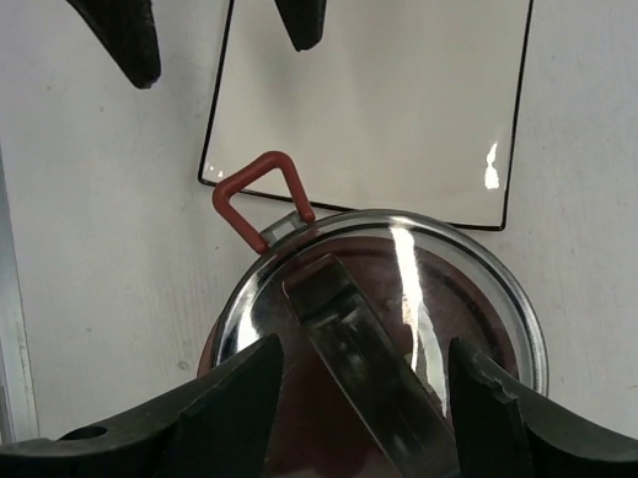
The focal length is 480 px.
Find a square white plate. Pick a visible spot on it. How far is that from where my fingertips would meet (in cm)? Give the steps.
Where the fingertips would meet: pixel (363, 349), depth ≈ 14.9 cm
Square white plate: pixel (392, 116), depth ≈ 35.3 cm
Ahead = object depth − fingertip depth = 35.3 − 14.9 = 20.4 cm
Right of the fingertips ≈ 1.3 cm
Down from the fingertips ≈ -14.9 cm
Straight-line distance = √(ahead² + right² + down²) = √(20.4² + 1.3² + (-14.9)²) = 25.3 cm
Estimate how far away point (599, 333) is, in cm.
37.4
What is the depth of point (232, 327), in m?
0.195
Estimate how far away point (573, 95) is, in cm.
37.8
